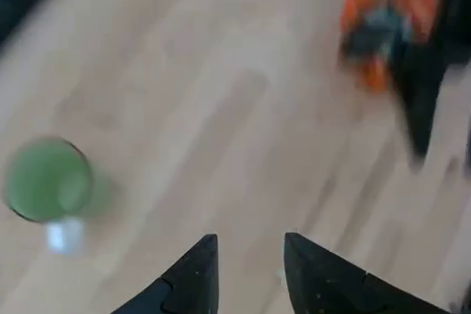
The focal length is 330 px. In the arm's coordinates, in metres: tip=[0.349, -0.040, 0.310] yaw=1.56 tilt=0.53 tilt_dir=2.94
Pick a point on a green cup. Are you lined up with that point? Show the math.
Green cup: at (50, 176)
Where the gripper would land: (201, 244)
Offset right in the picture ≈ -0.170 m
Offset up in the picture ≈ 0.075 m
Picture right, in the arm's axes = (cos(yaw), sin(yaw)) = (cos(1.56), sin(1.56)) = (0.011, 1.000)
Picture up, in the arm's axes = (-sin(yaw), cos(yaw)) = (-1.000, 0.011)
Move = offset right × picture right + offset up × picture up = -0.170 × (0.011, 1.000) + 0.075 × (-1.000, 0.011) = (-0.077, -0.169) m
Goal = tip + move = (0.349, -0.040) + (-0.077, -0.169) = (0.272, -0.209) m
Distance to move = √((-0.077)² + (-0.169)²) = 0.186 m
Lined up (within 0.02 m)? 0.186 ≥ 0.02, so no
